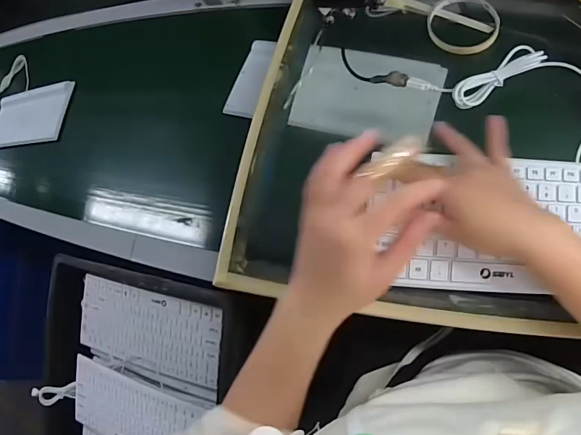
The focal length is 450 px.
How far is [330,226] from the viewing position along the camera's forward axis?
0.997ft

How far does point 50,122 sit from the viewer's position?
31.48 inches

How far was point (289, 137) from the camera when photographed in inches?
20.92

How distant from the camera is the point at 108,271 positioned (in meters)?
0.702

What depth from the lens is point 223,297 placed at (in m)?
0.606

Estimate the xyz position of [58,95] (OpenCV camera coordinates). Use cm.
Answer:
(-50.1, -23.5, 81.9)

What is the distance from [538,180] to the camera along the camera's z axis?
1.174 feet

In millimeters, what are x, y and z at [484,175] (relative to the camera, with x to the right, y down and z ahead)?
(153, -34, 330)

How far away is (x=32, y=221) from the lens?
0.742 m

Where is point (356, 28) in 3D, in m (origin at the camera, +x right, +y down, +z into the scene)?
(0.085, -0.275, 0.610)

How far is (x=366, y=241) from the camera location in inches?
11.68

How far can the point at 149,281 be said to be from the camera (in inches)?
25.36
